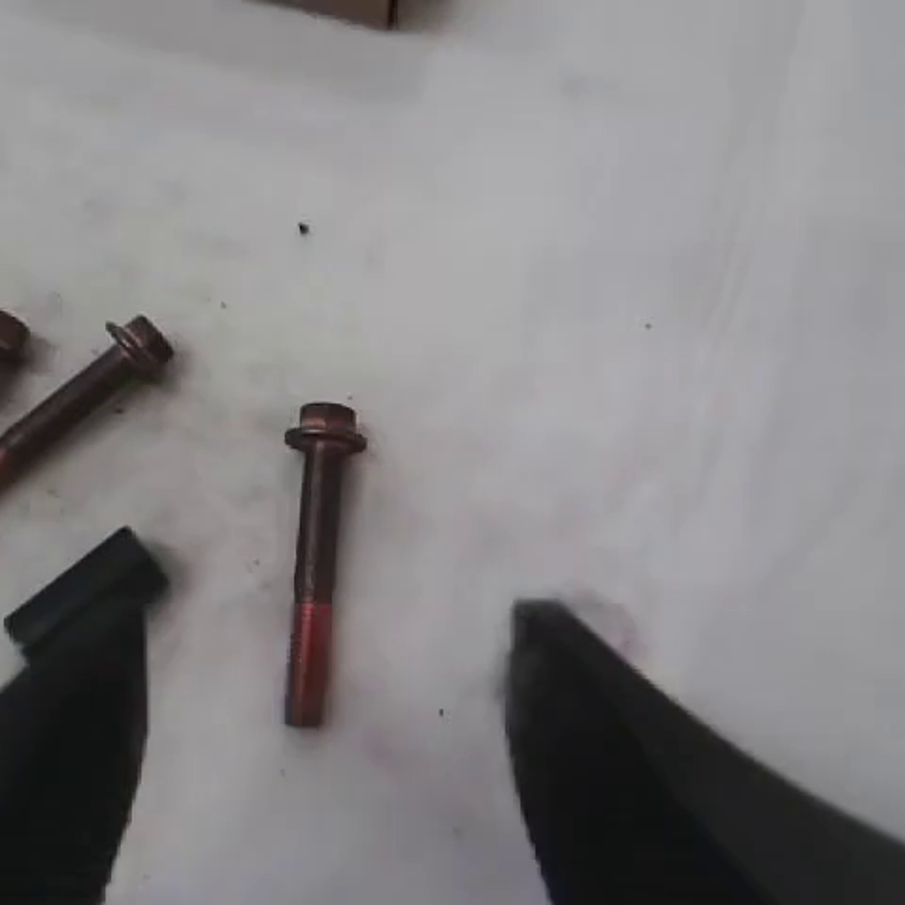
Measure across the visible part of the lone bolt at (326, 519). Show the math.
Physical span ≈ 7.4 cm
Edges: (326, 402), (326, 719)
Span in pixels = 719 - 402 = 317 px
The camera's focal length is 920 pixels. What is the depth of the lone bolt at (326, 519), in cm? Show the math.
Distance from the camera = focal length * physical span / span in pixels = 920 * 7.4 / 317 = 21.5 cm
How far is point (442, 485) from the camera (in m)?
0.233
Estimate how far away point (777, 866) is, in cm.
6.4
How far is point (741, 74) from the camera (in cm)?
28.7
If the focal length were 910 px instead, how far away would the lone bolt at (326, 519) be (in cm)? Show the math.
Distance from the camera = focal length * physical span / span in pixels = 910 * 7.4 / 317 = 21.2 cm
